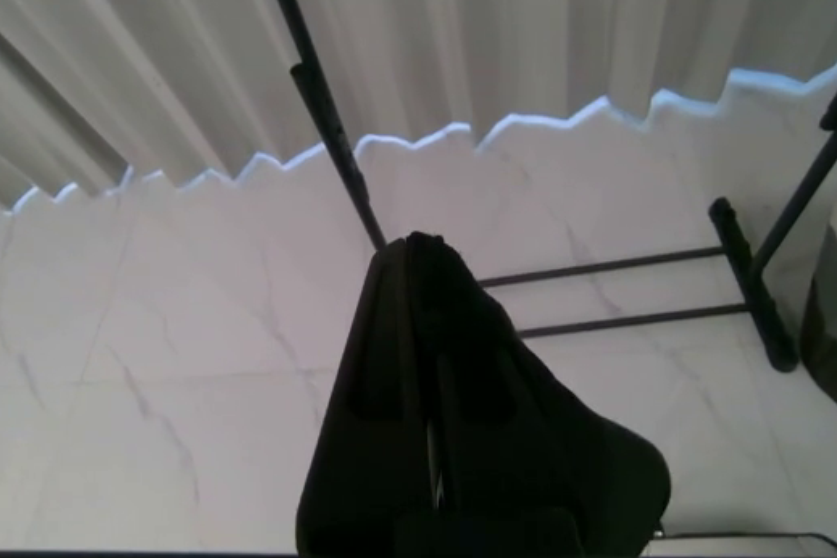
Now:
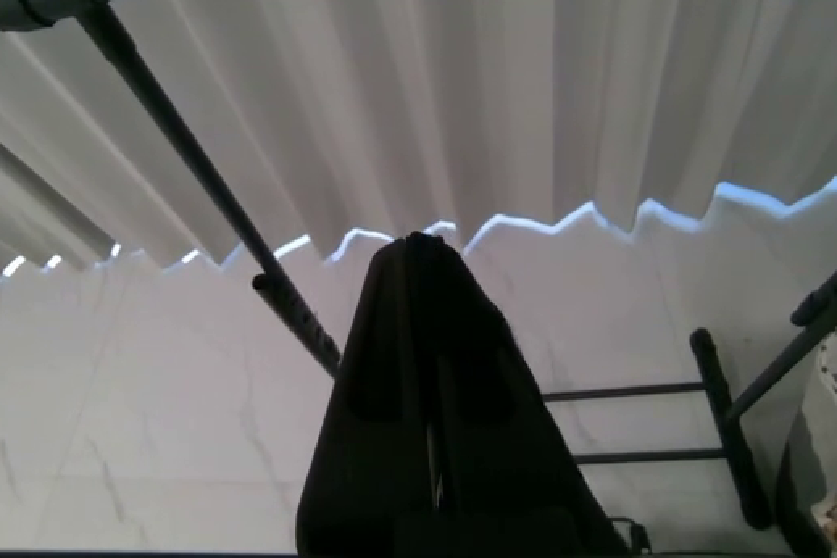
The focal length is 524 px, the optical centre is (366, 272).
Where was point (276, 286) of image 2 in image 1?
[315, 78]
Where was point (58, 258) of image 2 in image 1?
[72, 185]
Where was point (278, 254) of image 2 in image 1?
[294, 162]
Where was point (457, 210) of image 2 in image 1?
[472, 112]
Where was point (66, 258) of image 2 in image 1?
[80, 184]
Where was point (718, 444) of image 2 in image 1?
[740, 299]
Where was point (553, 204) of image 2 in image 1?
[567, 100]
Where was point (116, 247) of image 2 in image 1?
[130, 171]
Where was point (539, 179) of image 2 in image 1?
[553, 66]
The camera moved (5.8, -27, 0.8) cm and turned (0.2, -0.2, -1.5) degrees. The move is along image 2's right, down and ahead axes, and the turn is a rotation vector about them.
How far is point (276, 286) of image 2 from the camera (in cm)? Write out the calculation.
Match in image 1: (315, 78)
Lens distortion: small
Without the rotation = (315, 78) rotated by (-0.2, 0.2, 1.5) degrees = (322, 79)
Parallax in y = 79 - 286 = -207 px
Pixels from centre = 79 - 272 = -193 px
Depth = (focal length * move down - pixels from centre * move ahead) / parallax = (524 * (-27) - (-193) * 0.8) / (-207) = (-14148 - (-154.4)) / (-207) = -13993.6 / (-207) = 67.6 cm
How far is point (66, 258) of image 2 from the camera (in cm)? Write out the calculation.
Match in image 1: (80, 184)
Lens distortion: small
Without the rotation = (80, 184) rotated by (-0.2, 0.2, 1.5) degrees = (85, 179)
Parallax in y = 179 - 258 = -79 px
Pixels from centre = 179 - 272 = -93 px
Depth = (focal length * move down - pixels from centre * move ahead) / parallax = (524 * (-27) - (-93) * 0.8) / (-79) = (-14148 - (-74.4)) / (-79) = -14073.6 / (-79) = 178.1 cm
